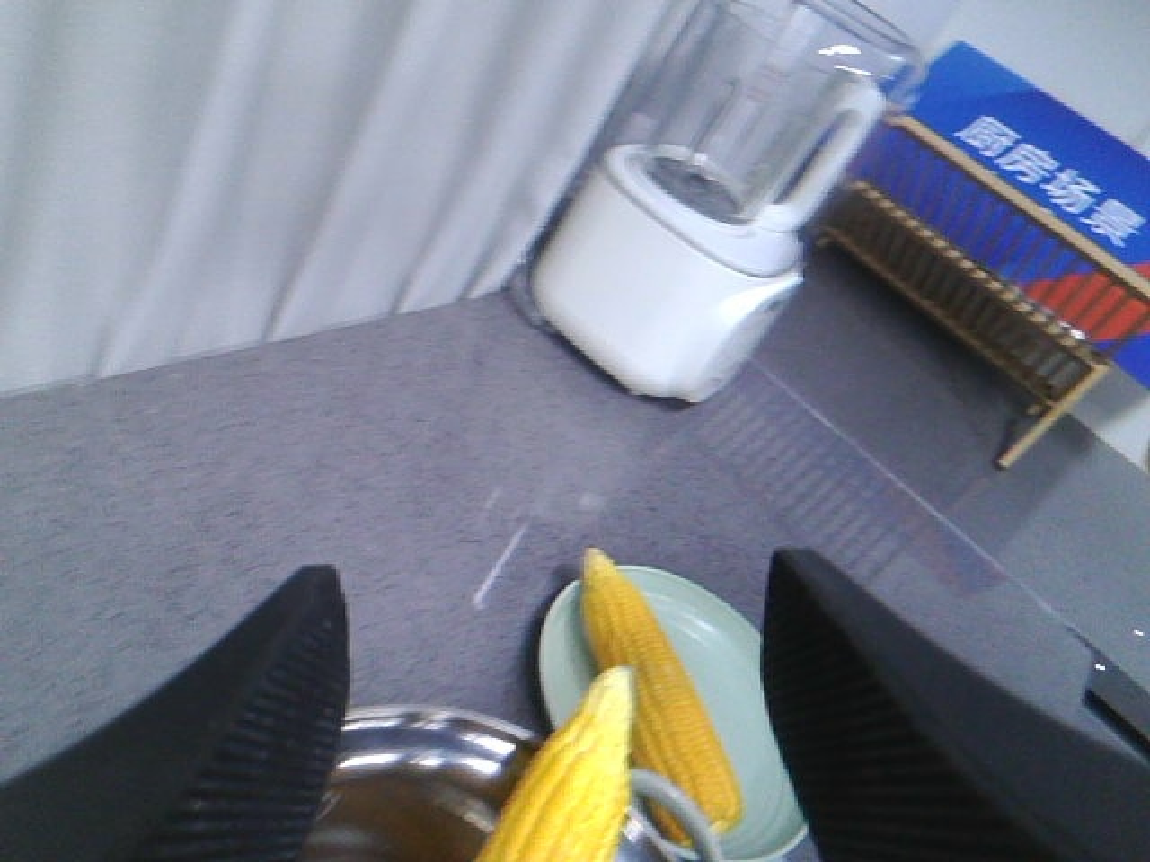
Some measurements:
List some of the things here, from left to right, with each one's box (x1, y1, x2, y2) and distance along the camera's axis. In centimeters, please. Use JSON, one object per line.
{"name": "stainless steel pot", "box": [300, 706, 670, 862], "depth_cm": 33.3}
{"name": "white blender", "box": [532, 0, 920, 402], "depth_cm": 73.7}
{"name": "light green plate", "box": [539, 566, 807, 862], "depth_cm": 60.4}

